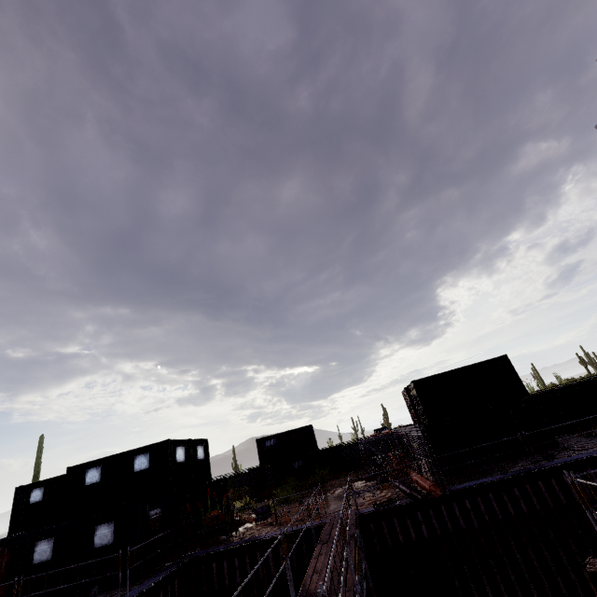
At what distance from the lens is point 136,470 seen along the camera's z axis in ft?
52.5

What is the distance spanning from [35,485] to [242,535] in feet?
48.5

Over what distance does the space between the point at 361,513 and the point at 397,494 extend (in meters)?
1.79

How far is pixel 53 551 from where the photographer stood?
505 inches

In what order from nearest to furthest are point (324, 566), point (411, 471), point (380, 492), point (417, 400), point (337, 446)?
point (324, 566)
point (380, 492)
point (411, 471)
point (417, 400)
point (337, 446)

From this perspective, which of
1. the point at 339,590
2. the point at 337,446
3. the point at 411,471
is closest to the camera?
the point at 339,590

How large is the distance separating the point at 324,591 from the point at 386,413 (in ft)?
272

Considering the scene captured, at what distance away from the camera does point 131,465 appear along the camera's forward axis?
1614 centimetres

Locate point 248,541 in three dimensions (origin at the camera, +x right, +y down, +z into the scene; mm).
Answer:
(-2224, 10831, 13305)

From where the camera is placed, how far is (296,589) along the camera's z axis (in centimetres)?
1214

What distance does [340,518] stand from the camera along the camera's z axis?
7152 mm

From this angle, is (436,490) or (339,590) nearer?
(339,590)

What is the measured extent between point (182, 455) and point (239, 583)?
7043 mm

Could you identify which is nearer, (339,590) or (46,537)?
(339,590)

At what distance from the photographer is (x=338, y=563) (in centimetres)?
817

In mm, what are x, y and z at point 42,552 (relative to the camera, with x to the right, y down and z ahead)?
(-11064, 10984, 12898)

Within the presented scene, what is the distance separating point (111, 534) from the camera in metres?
12.7

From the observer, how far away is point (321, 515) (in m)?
14.6

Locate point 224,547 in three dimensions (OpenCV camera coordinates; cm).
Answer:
(-335, 1122, 1347)

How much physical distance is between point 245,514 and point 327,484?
7468 mm

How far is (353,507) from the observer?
1427 cm

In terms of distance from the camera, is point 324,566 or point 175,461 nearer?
point 324,566

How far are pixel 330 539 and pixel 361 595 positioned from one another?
4220 millimetres
